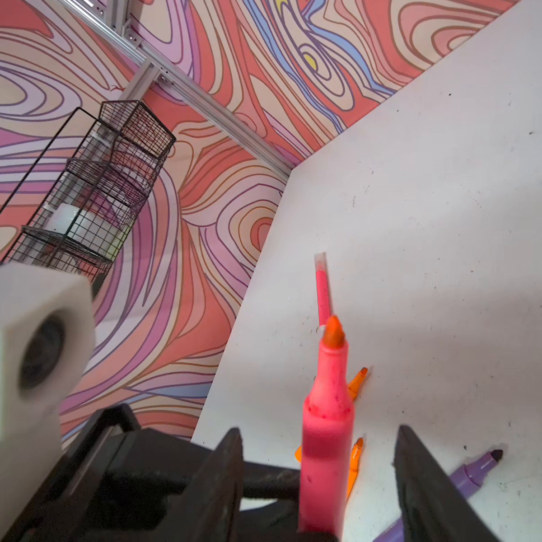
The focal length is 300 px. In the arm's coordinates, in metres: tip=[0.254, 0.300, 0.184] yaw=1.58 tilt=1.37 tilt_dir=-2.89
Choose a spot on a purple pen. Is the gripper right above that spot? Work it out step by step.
Purple pen: at (467, 478)
Going straight down, the gripper lands at: (309, 443)
Error right in the image: about -0.027 m (as if seen from straight overhead; perspective puts the point's pixel right of the landing spot)
Error up in the image: about 0.018 m (as if seen from straight overhead; perspective puts the point's pixel below the landing spot)
Image right, in the arm's axes = (cos(yaw), sin(yaw)) = (cos(1.58), sin(1.58)) = (-0.009, 1.000)
Image up, in the arm's axes = (-sin(yaw), cos(yaw)) = (-1.000, -0.009)
Move = error right * image right + error up * image up = -0.027 * (-0.009, 1.000) + 0.018 * (-1.000, -0.009) = (-0.018, -0.027) m
Target = tip + move = (0.254, 0.300) + (-0.018, -0.027) = (0.236, 0.273) m
Distance to move = sqrt((-0.018)^2 + (-0.027)^2) = 0.032 m
Lined up (within 0.02 m)? 0.032 >= 0.02, so no
